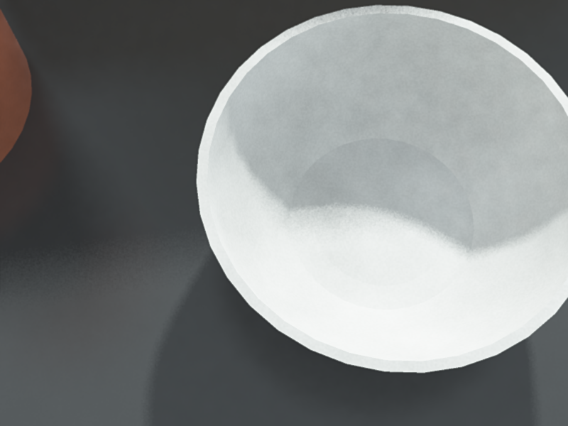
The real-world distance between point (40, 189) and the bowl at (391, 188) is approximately 12.1 centimetres.
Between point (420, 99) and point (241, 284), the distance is 9.9 centimetres.
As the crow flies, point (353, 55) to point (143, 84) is 8.0 centimetres.
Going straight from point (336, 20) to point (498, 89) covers 5.7 centimetres.
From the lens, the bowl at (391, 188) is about 27.0 centimetres away.
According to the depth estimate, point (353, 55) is 26.1 centimetres from the camera.
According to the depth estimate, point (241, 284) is 21.5 centimetres from the camera.
